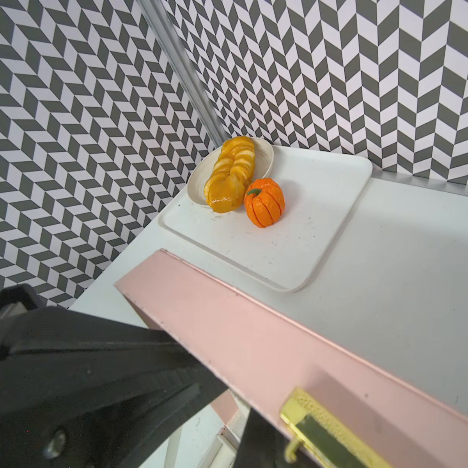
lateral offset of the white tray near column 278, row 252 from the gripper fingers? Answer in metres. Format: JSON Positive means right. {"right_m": 0.031}
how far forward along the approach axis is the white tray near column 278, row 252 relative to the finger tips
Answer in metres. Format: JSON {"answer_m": 0.288}
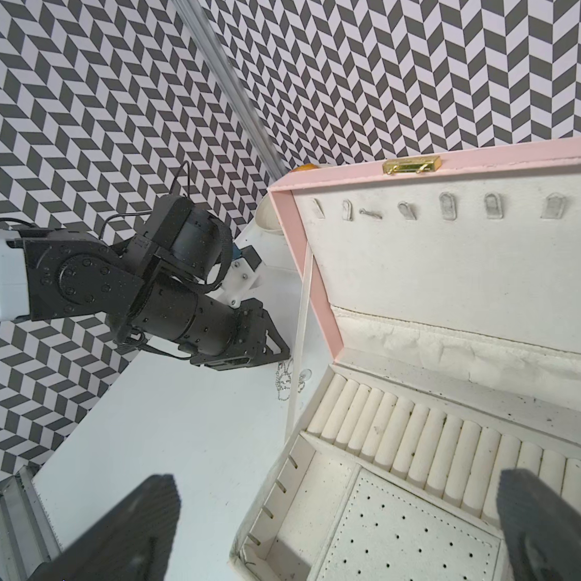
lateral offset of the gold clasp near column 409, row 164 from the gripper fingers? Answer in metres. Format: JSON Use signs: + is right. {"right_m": 0.051}
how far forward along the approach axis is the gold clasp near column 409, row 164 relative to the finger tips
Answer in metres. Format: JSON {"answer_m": 0.137}
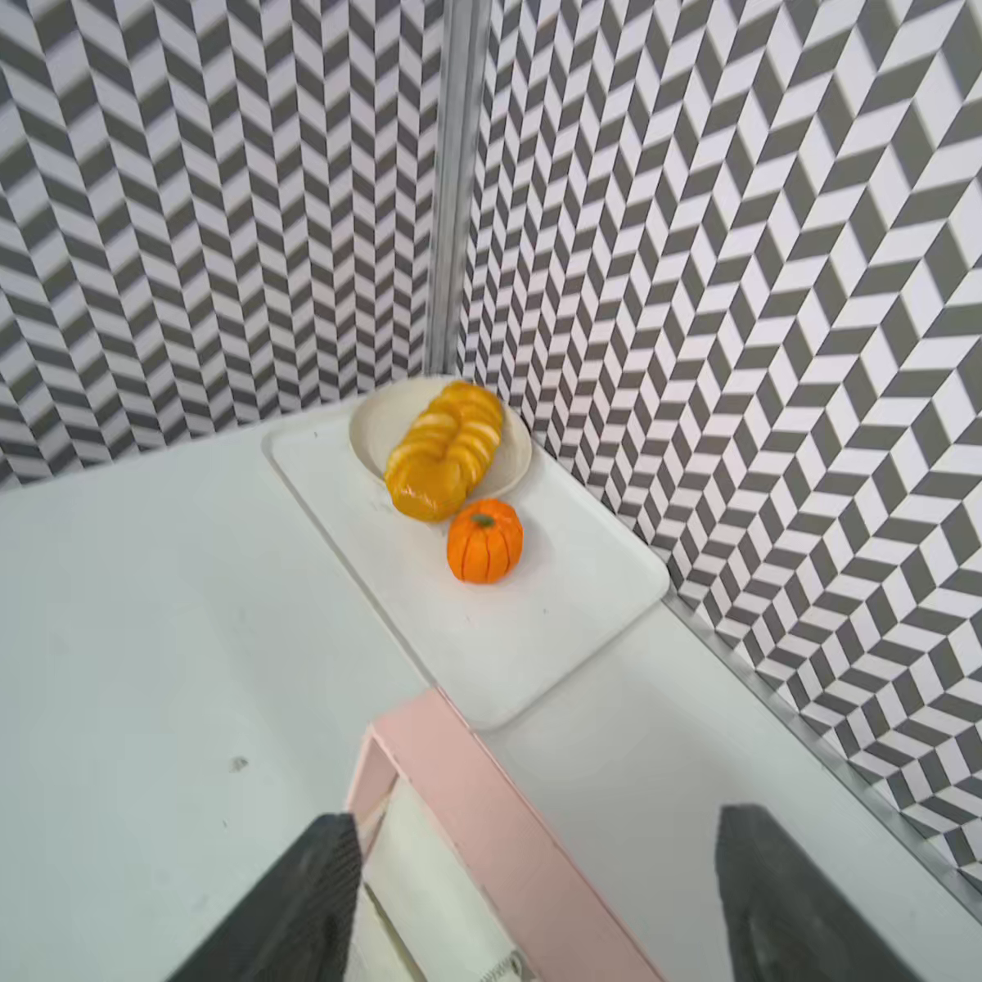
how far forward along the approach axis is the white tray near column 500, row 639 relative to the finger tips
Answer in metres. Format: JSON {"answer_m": 0.318}
